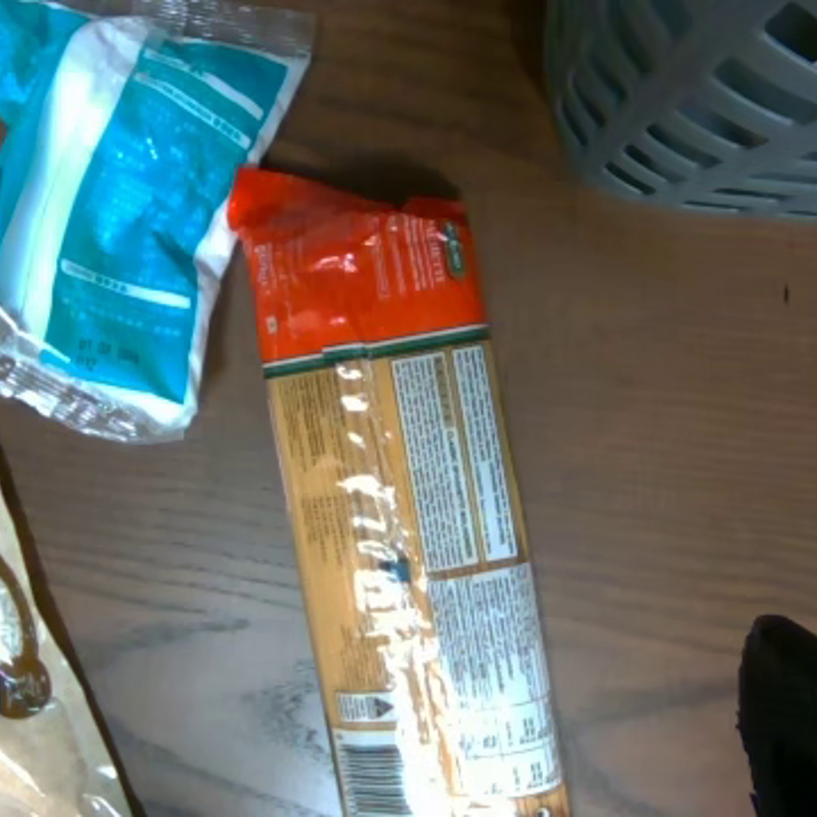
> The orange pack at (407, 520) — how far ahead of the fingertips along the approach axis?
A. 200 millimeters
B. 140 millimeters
B.
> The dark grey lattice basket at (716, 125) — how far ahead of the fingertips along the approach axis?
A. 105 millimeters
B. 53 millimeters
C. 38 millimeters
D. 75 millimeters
A.
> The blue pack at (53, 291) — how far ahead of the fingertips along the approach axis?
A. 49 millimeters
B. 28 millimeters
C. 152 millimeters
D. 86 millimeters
C.
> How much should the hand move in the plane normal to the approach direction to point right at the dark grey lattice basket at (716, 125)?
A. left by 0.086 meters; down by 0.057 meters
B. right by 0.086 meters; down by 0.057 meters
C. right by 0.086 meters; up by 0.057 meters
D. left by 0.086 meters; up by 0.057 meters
C.
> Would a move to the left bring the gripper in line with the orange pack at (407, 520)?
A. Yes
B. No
B.
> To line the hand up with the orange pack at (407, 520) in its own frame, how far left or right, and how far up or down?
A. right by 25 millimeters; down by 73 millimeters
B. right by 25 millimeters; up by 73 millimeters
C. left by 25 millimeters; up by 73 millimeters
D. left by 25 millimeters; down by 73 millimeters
A.
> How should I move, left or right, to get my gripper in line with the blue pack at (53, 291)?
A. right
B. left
B.
